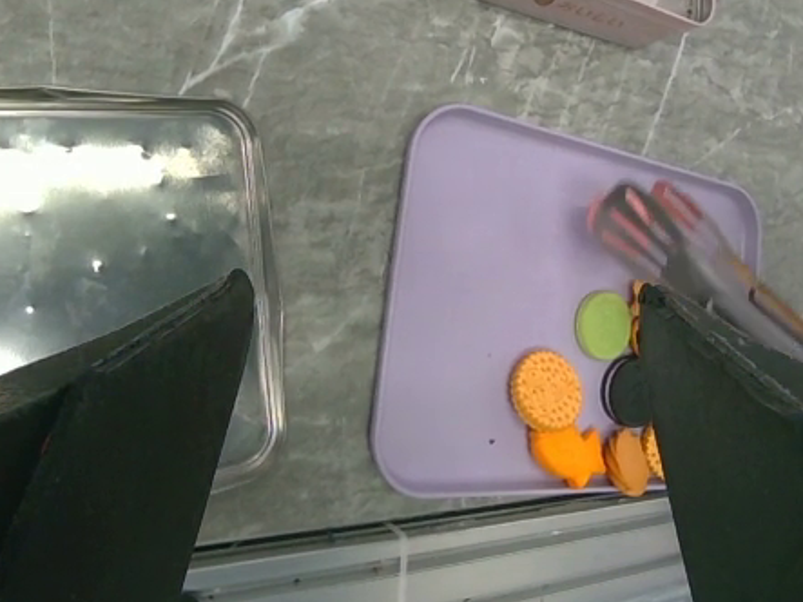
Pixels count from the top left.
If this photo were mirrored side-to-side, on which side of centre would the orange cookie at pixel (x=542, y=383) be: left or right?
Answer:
left
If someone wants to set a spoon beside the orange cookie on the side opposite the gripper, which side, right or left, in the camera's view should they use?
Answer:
right
